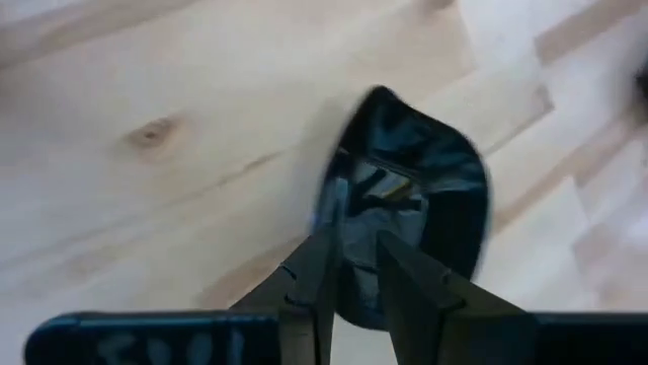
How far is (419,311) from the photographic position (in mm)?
69

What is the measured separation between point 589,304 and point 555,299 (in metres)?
0.038

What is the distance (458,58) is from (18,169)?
18.7 cm

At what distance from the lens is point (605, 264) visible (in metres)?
0.226

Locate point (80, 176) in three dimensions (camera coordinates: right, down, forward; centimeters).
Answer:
(-8.4, -0.3, 11.1)

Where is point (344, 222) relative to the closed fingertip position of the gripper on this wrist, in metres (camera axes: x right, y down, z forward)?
(-0.003, -0.005, 0.014)

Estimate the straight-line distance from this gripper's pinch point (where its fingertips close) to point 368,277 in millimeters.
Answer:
19

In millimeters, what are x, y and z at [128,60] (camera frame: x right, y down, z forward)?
(-69, -44, 113)

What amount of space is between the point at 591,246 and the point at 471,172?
0.497 ft

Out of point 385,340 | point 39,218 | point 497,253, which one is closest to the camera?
point 39,218

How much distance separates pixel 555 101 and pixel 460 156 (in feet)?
0.357

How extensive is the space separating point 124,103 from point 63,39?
0.084ft

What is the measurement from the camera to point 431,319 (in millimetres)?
64

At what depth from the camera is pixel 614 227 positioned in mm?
227

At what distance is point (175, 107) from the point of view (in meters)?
0.120

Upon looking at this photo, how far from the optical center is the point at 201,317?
35 millimetres

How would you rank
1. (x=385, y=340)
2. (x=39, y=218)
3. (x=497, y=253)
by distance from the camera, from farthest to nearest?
(x=497, y=253), (x=385, y=340), (x=39, y=218)

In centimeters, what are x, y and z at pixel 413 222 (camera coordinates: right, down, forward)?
(3.5, 1.5, 13.4)

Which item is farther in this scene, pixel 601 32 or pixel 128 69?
pixel 601 32

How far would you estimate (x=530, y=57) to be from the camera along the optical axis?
0.603 ft

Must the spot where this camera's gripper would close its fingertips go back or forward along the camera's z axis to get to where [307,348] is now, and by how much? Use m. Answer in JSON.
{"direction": "back", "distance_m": 0.055}

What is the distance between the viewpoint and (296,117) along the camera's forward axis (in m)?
0.137

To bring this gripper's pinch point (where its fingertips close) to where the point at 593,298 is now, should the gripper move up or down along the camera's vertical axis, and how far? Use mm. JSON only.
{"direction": "down", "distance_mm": 59}

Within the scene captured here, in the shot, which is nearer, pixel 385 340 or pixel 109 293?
pixel 109 293

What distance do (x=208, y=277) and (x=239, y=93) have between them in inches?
2.88

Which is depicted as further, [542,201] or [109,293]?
[542,201]

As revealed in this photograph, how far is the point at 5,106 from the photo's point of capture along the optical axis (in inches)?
4.01
